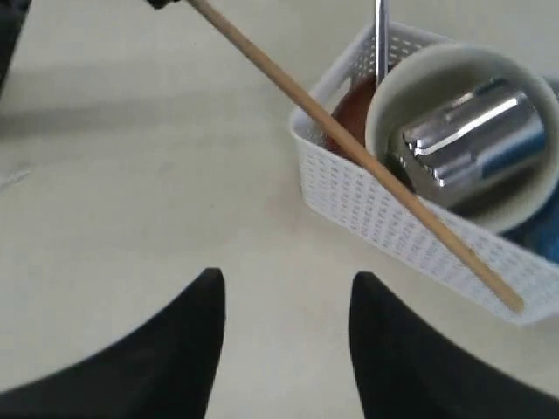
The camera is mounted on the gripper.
So how far is the surface at (17, 129) from the surface at (513, 133)? Report lengths in centimetres. Answer in a sentence. I'd say 41.6 centimeters.
Which has the larger depth value, the surface at (507, 166) or the surface at (262, 276)? Answer in a sentence. The surface at (262, 276) is deeper.
distance camera the surface at (472, 281)
Report lengths in centimetres. Tell me briefly. Around 29.7 centimeters.
Of the two, the surface at (513, 133) and the surface at (17, 129), which is closest to the camera? Tell me briefly. Closer: the surface at (513, 133)
Report the depth value at the surface at (208, 250). Report lengths in centimetres. Tell me briefly. Maybe 33.6 centimeters.
Has the surface at (80, 49) got more than 80 centimeters of space between it and the camera? Write 1 for yes and 0 for no. 0
